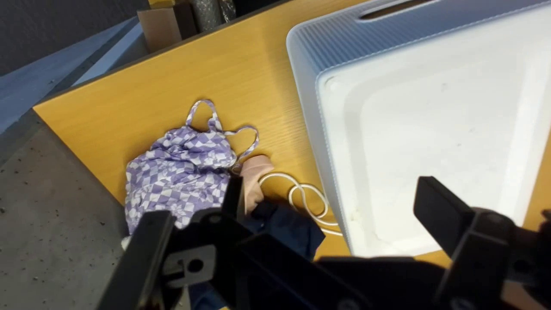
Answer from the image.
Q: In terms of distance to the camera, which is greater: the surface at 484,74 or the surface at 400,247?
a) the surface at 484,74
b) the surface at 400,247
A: b)
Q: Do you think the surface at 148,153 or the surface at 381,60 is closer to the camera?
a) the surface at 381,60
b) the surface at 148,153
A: a)
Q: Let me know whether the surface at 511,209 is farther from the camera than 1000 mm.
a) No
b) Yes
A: a)
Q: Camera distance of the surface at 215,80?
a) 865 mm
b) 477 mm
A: b)
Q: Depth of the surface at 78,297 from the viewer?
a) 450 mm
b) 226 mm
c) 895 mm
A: a)
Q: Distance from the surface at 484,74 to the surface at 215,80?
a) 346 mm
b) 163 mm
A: a)
